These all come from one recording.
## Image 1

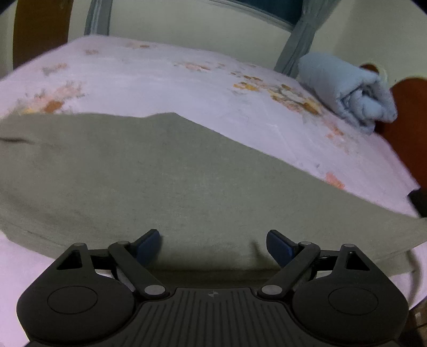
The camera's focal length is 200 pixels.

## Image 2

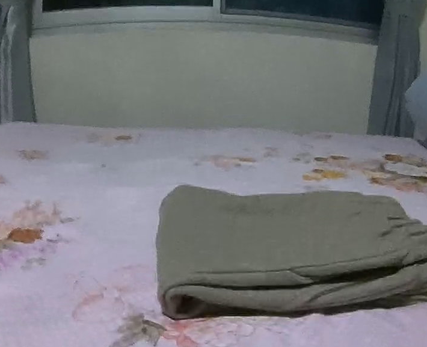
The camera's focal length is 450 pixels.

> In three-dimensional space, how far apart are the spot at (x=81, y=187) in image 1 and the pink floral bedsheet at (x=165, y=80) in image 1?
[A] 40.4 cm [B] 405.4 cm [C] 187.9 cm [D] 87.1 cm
A
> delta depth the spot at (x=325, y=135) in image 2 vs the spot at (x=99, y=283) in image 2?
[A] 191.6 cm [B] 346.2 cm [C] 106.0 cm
C
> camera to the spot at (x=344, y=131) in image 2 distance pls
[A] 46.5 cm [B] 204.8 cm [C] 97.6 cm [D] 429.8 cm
B
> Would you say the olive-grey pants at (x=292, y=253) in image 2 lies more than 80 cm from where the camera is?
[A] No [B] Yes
A
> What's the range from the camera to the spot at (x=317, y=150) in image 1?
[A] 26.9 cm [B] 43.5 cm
B
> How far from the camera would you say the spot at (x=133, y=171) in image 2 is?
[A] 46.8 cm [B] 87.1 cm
B
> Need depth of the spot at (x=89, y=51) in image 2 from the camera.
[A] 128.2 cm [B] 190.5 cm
B
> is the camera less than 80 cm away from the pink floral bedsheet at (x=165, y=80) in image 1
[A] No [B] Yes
B
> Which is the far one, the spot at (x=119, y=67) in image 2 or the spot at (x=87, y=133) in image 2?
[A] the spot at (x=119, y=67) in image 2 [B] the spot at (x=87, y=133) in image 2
A
